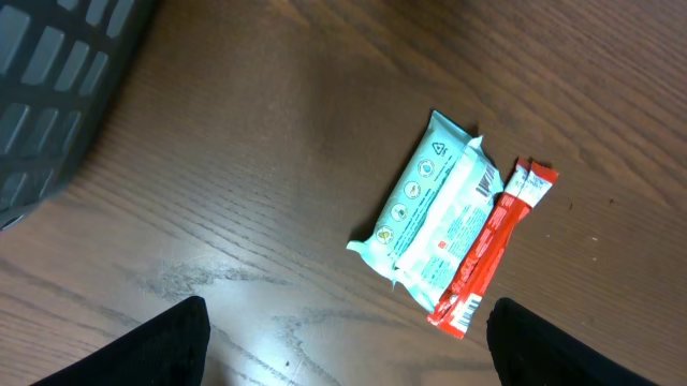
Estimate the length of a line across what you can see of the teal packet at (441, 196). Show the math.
Physical size ≈ 12.8 cm
Edges: (389, 279), (480, 137)
Size in the image = √((480 − 389)² + (279 − 137)²) = 169 px
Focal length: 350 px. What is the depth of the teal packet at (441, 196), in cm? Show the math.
Depth = focal length × physical size / size in the image = 350 × 12.8 / 169 = 26.5 cm
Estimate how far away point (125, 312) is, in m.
0.26
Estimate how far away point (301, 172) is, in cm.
26.3
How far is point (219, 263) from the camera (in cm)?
26.3
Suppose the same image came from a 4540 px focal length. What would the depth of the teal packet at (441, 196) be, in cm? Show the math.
Depth = focal length × physical size / size in the image = 4540 × 12.8 / 169 = 343.9 cm
